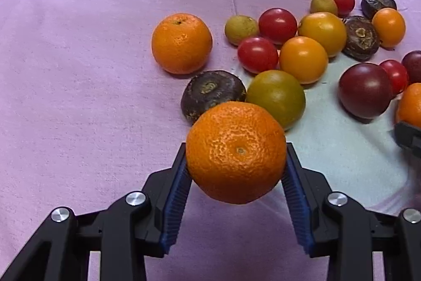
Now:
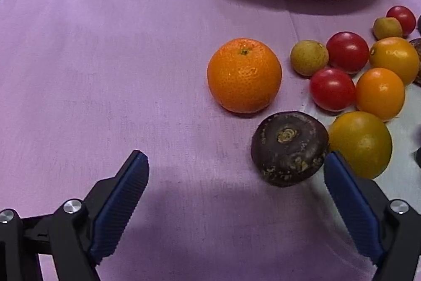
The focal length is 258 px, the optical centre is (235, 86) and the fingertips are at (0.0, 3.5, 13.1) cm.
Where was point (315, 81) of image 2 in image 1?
[241, 47]
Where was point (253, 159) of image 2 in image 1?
[181, 108]
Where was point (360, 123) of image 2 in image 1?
[274, 79]
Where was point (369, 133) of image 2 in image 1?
[280, 86]
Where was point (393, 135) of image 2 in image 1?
[311, 94]
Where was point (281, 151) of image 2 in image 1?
[201, 98]
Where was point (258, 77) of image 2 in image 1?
[187, 41]
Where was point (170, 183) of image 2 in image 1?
[116, 129]
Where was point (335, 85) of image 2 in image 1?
[259, 50]
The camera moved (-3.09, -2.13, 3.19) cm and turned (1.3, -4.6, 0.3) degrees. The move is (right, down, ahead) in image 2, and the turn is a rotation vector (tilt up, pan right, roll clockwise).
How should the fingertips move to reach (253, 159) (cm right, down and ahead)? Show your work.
Match in image 1: (181, 108)
Lens distortion: small
With the camera's turn undone = (181, 108) rotated by (-1.3, 4.6, -0.3) degrees = (202, 114)
Shift in x = 202 - 253 = -51 px
Pixels from centre = 202 - 235 = -33 px
Depth = (focal length * move right - pixels from centre * move ahead) / shift = (258 * (-3.09) - (-33) * 3.19) / (-51) = (-797.22 - (-105.27)) / (-51) = -691.95 / (-51) = 13.6 cm
Right of the camera = (x - centre x) * depth / focal length = (253 - 235) * 13.6 / 258 = 0.9 cm
Down from the camera = (y - centre y) * depth / focal length = (159 - 86) * 13.6 / 258 = 3.8 cm
Offset = (right, down, depth) - fingertips = (0.9, 3.8, 13.6) - (0.0, 3.5, 13.1) = (0.9, 0.3, 0.5) cm
Between the fingers? yes
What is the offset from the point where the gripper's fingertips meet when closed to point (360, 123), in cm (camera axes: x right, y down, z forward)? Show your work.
Match in image 1: (274, 79)
Lens distortion: too large to triangulate
Depth by eye ~ 12.3 cm
Right of the camera ~ 6.6 cm
Down from the camera ~ 1.9 cm
Offset = (right, down, depth) - fingertips = (6.6, 1.9, 12.3) - (0.0, 3.5, 13.1) = (6.6, -1.6, -0.8) cm
Between the fingers? no
